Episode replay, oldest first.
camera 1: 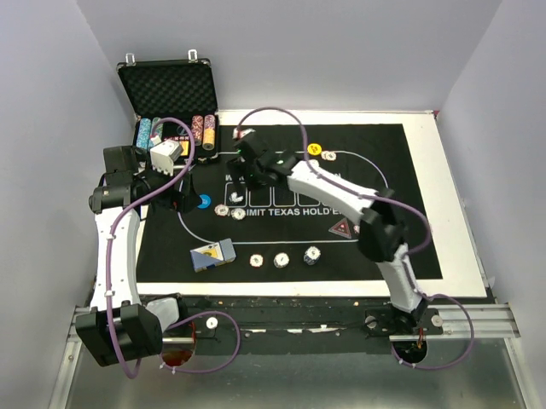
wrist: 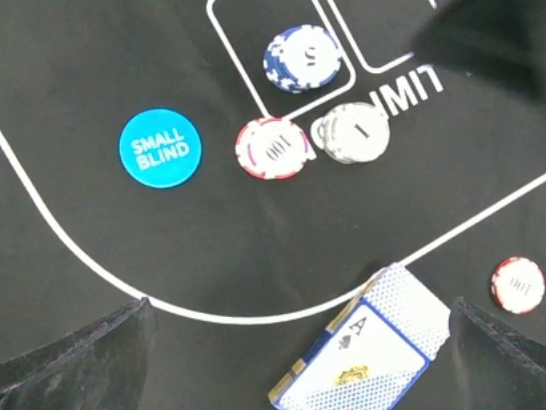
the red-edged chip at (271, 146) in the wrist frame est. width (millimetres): 50
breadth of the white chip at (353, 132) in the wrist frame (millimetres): 53
